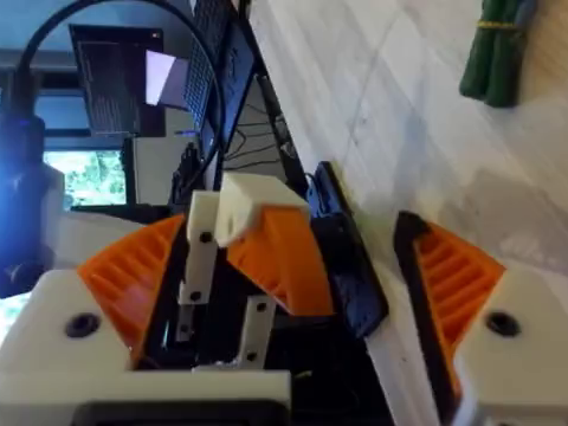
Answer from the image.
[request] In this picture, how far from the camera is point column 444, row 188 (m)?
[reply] 0.326 m
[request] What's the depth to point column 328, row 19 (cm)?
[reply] 49.7 cm
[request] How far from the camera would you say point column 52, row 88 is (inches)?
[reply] 125.0 in
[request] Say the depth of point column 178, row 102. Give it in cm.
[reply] 202.9 cm
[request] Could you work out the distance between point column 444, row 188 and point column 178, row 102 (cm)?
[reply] 188.0 cm
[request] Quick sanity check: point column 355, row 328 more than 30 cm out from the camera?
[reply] yes
